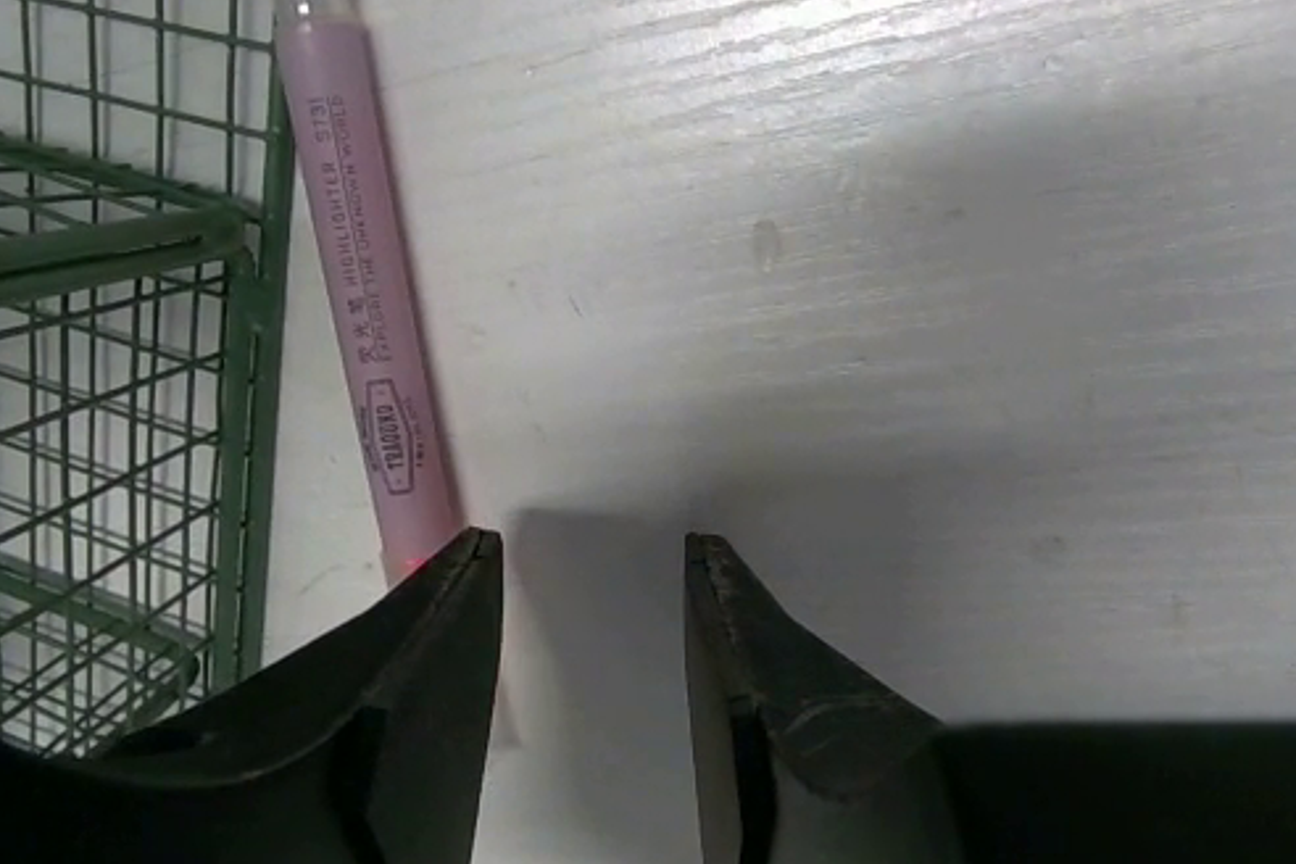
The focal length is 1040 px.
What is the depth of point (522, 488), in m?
0.157
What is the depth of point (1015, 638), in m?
0.142
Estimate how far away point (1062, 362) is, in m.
0.129
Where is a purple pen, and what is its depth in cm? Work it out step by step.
Pixel: (317, 25)
Endpoints: (328, 286), (406, 271)
Size in pixels = √((406 - 328)² + (286 - 271)²) = 79 px
Physical size ≈ 1.1 cm
Depth = focal length · physical size / size in pixels = 1040 · 1.1 / 79 = 14.5 cm
